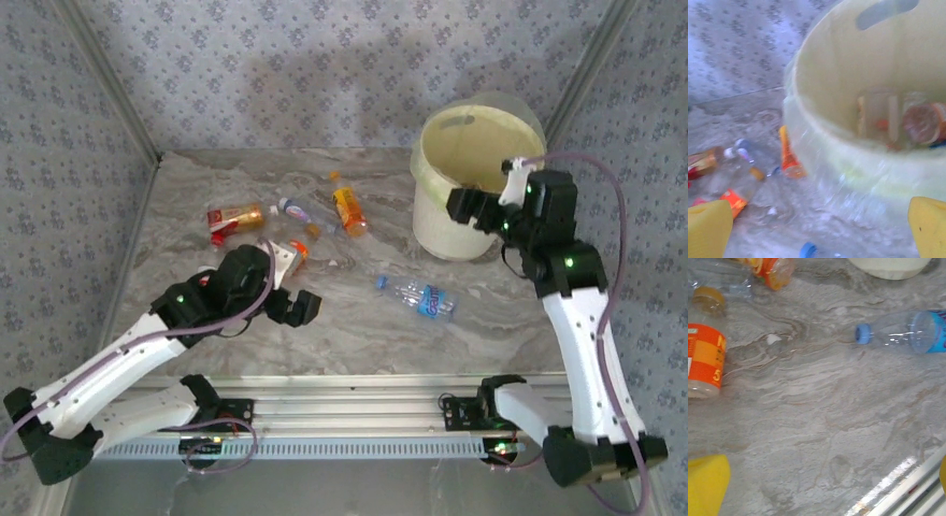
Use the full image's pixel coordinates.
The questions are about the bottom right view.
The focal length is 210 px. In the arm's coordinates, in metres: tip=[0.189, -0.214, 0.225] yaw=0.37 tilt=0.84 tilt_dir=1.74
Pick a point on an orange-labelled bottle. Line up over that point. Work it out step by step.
Orange-labelled bottle: at (695, 360)
Spot straight below the gripper: (801, 468)
Gap right in the image ≈ -0.132 m
Gap up in the image ≈ 0.115 m
Image right, in the arm's axes = (cos(yaw), sin(yaw)) = (cos(0.37), sin(0.37)) = (0.932, 0.362)
Image up, in the arm's axes = (-sin(yaw), cos(yaw)) = (-0.362, 0.932)
Move = gap right × image right + gap up × image up = -0.132 × (0.932, 0.362) + 0.115 × (-0.362, 0.932) = (-0.165, 0.059) m
Goal = tip + move = (0.189, -0.214) + (-0.165, 0.059) = (0.024, -0.155) m
Length of the move = √((-0.165)² + 0.059²) = 0.175 m
Lined up to begin with (within 0.02 m)? 0.175 ≥ 0.02, so no
